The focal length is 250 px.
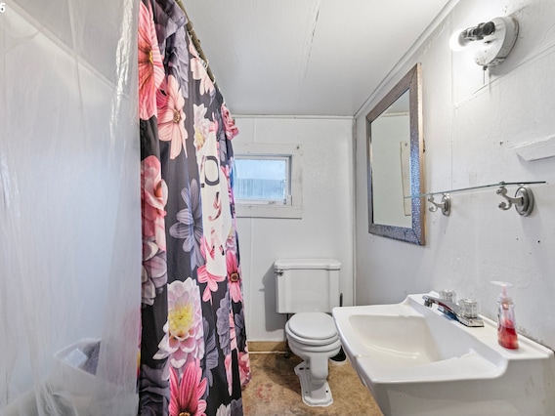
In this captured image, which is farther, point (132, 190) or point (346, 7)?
point (346, 7)

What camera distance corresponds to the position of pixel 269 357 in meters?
1.94

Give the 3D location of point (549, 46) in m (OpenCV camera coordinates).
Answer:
(0.73, -0.43, 0.67)

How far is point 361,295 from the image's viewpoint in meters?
1.98

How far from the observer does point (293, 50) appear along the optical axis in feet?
4.30

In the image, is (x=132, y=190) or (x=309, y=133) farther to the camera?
(x=309, y=133)

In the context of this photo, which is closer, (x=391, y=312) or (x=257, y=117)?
(x=391, y=312)

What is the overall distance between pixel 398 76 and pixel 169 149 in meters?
1.40

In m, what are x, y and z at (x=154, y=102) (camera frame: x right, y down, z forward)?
(-0.34, -0.29, 0.68)

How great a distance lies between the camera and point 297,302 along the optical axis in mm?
1902

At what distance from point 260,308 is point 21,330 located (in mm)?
1828

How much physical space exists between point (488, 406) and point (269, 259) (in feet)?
5.19

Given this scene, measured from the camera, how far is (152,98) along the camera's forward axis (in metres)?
0.67

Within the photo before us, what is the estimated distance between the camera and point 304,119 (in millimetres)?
2151

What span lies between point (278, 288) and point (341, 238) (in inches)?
26.9

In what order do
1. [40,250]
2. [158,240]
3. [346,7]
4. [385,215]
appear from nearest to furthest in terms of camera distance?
1. [40,250]
2. [158,240]
3. [346,7]
4. [385,215]

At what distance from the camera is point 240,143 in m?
2.14

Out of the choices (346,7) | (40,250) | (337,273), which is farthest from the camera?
(337,273)

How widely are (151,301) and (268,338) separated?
1667 mm

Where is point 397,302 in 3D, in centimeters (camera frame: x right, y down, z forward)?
(70, 55, 145)

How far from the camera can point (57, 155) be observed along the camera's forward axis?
455mm

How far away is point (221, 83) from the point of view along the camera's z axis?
65.4 inches

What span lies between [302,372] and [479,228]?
140 cm
